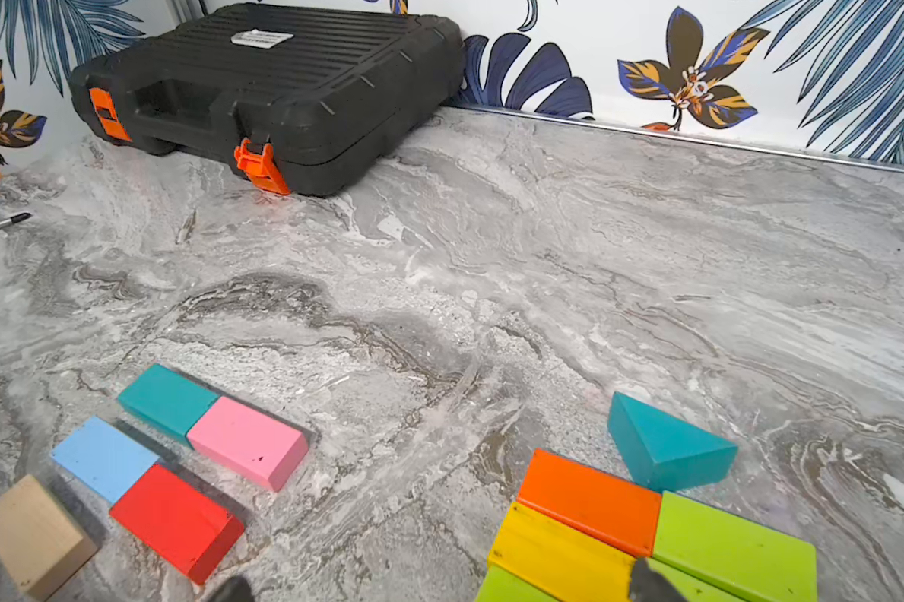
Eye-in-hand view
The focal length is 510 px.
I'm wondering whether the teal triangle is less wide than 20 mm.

no

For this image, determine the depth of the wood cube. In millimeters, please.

approximately 250 mm

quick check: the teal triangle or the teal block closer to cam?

the teal triangle

